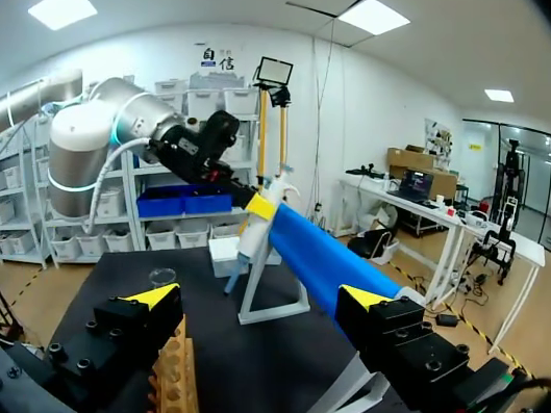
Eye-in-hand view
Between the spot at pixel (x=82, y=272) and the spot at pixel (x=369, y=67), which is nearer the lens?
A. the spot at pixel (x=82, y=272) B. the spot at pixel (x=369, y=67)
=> A.
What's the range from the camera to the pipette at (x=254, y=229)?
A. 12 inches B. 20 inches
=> A.
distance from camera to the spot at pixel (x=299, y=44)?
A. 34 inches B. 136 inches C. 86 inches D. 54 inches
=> C.
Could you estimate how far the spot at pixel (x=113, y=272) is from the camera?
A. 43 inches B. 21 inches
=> B.
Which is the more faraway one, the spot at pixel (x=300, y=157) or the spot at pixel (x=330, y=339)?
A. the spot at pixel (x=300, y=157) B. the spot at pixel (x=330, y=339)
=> A.
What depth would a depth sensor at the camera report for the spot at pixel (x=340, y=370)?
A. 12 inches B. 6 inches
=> A.
